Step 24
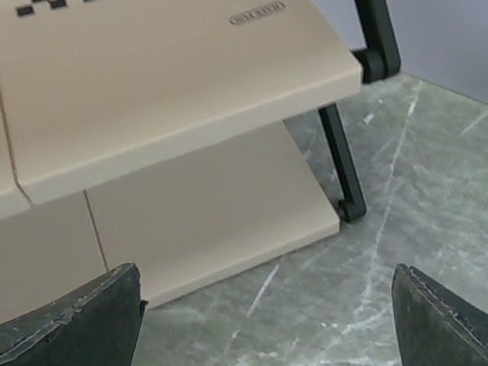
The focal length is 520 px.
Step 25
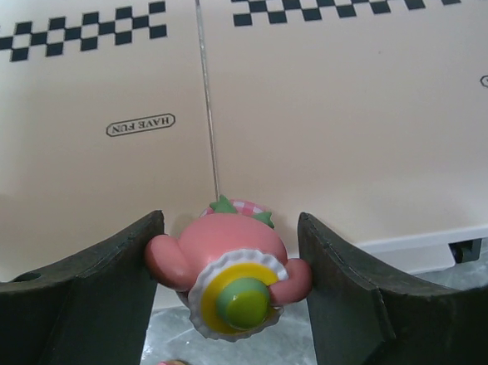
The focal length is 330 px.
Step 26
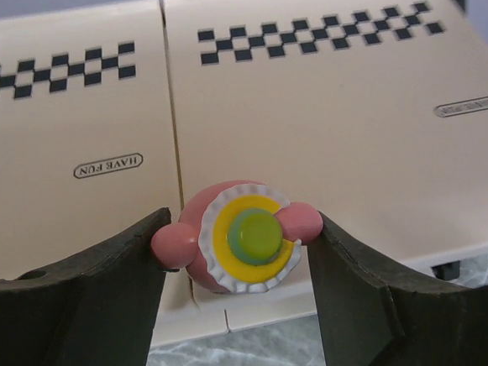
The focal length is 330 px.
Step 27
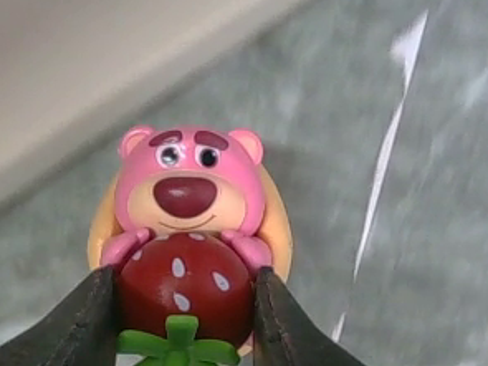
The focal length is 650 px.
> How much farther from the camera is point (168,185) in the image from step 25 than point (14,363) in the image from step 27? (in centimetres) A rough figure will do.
9
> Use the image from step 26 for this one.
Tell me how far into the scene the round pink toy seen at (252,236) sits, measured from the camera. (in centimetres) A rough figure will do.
10
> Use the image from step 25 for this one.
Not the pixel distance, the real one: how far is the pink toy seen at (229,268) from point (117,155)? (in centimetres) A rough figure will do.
12
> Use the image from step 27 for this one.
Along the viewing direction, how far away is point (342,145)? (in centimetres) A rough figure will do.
23
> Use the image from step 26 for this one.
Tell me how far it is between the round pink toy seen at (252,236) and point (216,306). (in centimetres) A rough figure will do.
7
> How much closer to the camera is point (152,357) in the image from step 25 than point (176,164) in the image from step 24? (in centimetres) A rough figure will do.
22
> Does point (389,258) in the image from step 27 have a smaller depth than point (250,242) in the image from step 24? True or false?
True
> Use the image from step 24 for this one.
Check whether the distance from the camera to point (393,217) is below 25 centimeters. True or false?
False
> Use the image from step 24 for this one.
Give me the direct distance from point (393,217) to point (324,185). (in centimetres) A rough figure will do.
8
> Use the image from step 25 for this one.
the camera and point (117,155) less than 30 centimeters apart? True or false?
True
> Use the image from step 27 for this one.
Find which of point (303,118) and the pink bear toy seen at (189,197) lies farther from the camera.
point (303,118)
